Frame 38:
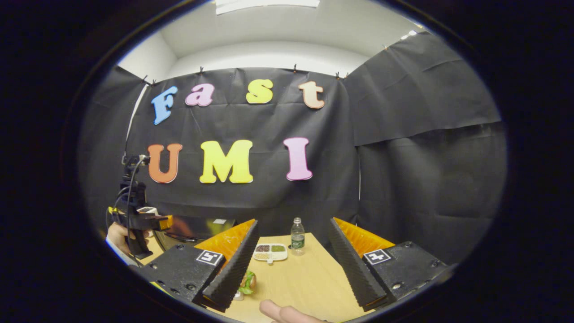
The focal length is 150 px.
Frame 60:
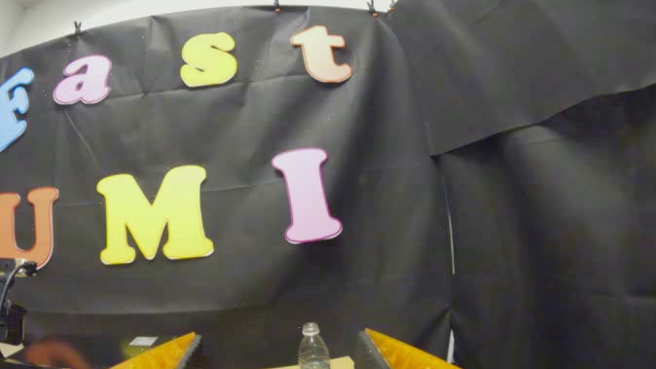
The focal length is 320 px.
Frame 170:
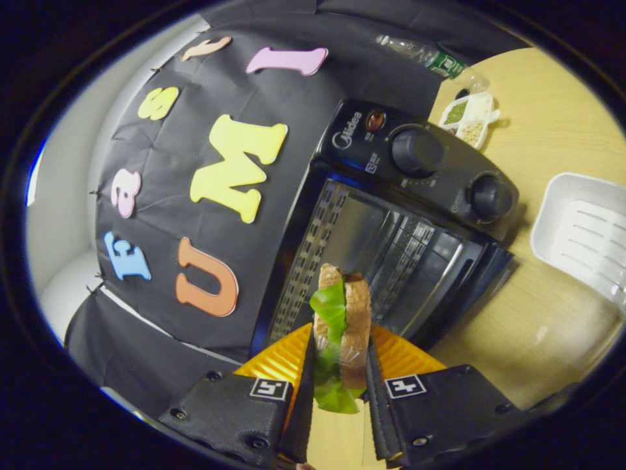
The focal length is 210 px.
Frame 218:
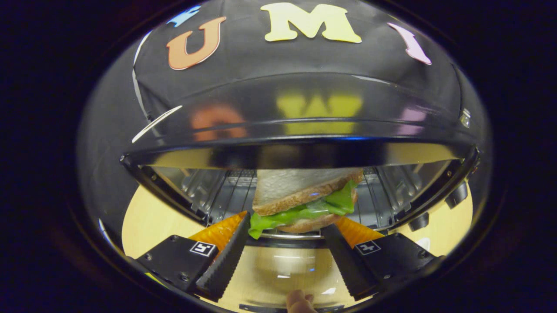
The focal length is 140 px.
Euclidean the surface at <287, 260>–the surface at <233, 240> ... 0.131m.
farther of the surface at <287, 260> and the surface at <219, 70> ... The surface at <219, 70>.
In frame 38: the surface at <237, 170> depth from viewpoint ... 0.898m.
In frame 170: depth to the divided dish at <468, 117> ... 0.241m.
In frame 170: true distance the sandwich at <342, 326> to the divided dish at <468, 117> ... 0.422m.
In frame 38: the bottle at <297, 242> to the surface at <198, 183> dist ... 0.740m.
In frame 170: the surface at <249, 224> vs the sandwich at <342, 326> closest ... The sandwich at <342, 326>.
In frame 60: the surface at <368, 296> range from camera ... 0.917m.
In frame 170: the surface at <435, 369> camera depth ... 0.063m.
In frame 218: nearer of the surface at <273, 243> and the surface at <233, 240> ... The surface at <233, 240>.
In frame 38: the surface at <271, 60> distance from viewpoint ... 1.020m.
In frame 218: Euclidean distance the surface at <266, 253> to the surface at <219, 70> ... 0.646m.
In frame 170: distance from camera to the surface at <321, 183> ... 0.131m.
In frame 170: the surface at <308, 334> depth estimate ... 0.116m.
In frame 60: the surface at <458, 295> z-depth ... 0.913m.
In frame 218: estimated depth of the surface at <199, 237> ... 0.082m.
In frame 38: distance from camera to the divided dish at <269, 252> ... 0.566m.
